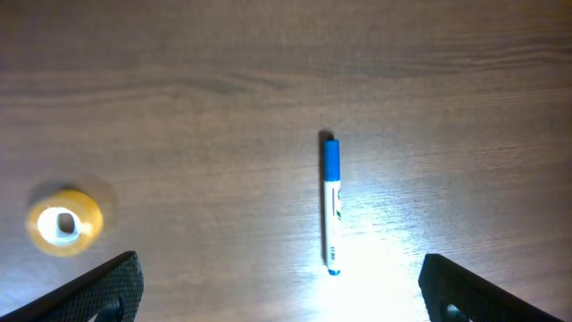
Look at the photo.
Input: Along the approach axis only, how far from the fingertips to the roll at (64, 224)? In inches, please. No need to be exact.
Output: 6in
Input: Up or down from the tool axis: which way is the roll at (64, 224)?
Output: Down
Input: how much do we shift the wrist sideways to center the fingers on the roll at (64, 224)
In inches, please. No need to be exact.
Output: Left by 8in
